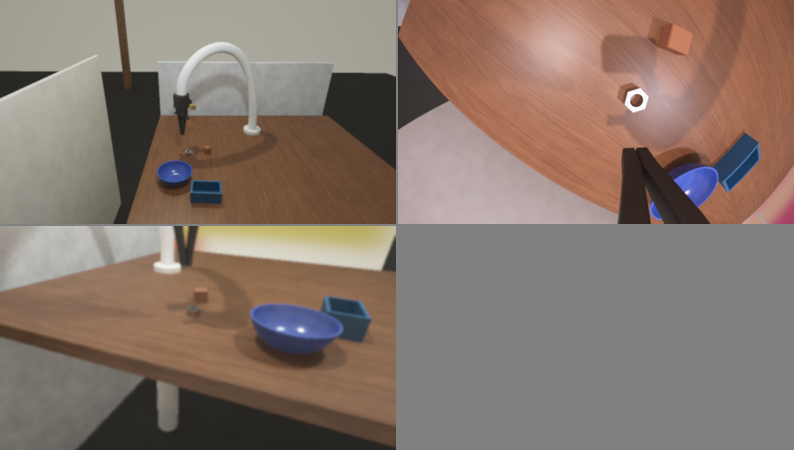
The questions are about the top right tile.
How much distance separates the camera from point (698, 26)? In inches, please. 6.5 inches
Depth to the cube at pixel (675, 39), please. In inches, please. 5.8 inches
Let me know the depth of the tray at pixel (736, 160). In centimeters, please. 21.7 centimeters
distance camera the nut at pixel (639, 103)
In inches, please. 7.6 inches
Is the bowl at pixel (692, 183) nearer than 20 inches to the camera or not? Yes
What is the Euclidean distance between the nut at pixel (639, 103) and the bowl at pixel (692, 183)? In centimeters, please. 20.7 centimeters
